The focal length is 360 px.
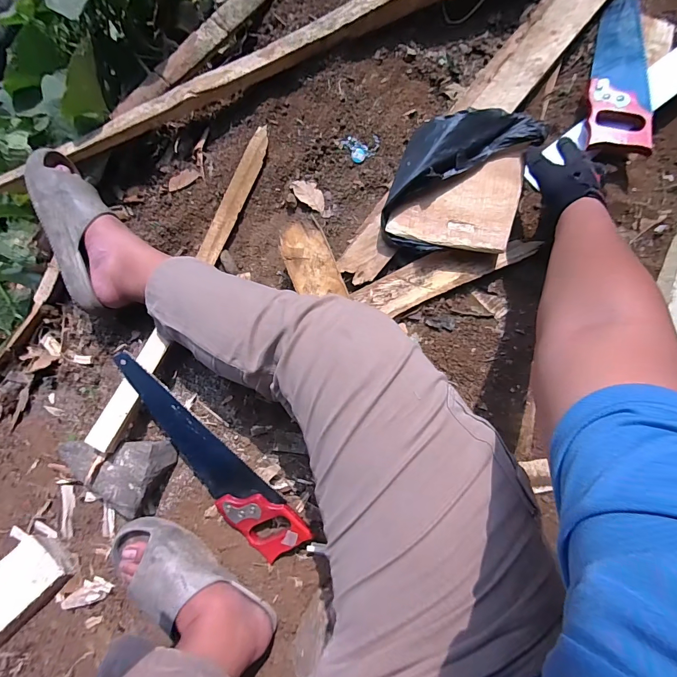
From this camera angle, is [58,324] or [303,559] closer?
[303,559]

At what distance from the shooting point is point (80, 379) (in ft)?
2.247

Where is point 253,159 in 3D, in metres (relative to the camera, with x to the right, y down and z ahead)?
(-0.154, -0.322, 0.650)

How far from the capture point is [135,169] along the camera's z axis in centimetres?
73.5

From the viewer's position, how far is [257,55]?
2.149 feet

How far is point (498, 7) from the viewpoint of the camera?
0.682m

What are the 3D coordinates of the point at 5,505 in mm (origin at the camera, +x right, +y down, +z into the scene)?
(-657, 329, 712)

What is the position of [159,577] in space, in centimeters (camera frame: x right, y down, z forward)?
(-26.2, 35.0, 52.9)

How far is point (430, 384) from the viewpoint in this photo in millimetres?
380

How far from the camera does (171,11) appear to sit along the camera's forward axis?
2.612 ft

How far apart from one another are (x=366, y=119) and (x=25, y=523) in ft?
3.229

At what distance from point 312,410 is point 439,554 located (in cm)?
18.1

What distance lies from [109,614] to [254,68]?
99.1 centimetres

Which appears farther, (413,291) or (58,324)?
(58,324)

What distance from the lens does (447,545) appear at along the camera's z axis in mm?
320

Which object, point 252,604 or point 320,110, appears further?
point 320,110

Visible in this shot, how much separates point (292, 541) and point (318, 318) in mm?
369

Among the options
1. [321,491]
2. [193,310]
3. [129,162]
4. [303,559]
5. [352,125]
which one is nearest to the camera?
[321,491]

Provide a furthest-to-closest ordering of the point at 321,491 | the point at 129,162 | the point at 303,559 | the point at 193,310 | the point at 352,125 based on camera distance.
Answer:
1. the point at 129,162
2. the point at 352,125
3. the point at 303,559
4. the point at 193,310
5. the point at 321,491

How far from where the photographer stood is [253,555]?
0.571 meters

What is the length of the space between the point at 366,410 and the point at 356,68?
64.4 centimetres

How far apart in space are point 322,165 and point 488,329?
40.4 cm

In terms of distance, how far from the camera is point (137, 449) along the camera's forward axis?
57.6 cm
